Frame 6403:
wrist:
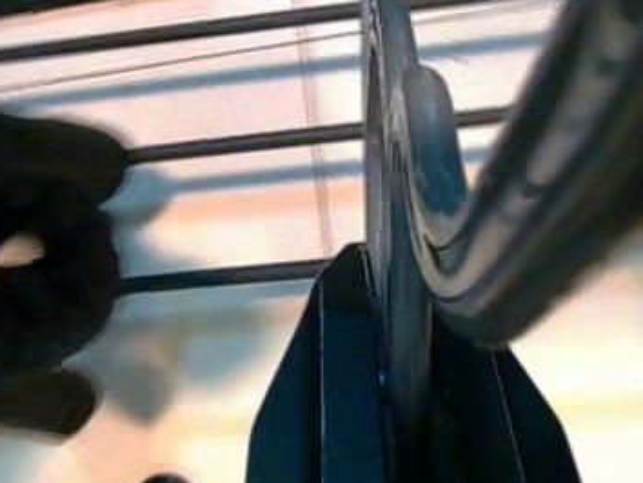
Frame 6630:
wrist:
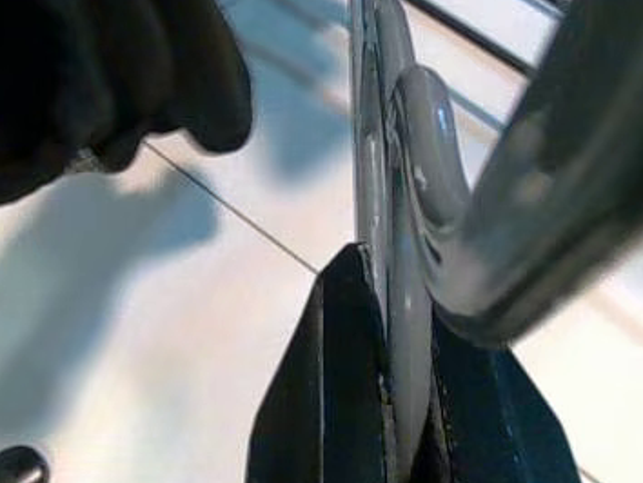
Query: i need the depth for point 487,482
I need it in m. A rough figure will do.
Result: I'd say 0.07 m.
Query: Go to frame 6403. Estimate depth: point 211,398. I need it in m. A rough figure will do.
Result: I'd say 0.70 m.
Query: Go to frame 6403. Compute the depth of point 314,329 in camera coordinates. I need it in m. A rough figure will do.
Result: Depth: 0.09 m.
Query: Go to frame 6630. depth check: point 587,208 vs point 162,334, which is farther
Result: point 162,334
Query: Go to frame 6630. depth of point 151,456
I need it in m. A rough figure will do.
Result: 0.75 m from the camera.
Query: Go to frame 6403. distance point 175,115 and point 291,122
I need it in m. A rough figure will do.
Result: Close to 0.12 m.
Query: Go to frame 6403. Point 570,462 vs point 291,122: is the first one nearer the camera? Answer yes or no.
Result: Yes
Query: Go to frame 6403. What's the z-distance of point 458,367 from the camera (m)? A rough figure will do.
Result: Looks like 0.08 m.
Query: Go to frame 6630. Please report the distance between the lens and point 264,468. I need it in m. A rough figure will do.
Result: Roughly 0.07 m from the viewpoint.
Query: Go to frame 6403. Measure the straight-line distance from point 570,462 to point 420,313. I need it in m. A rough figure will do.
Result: ~0.02 m
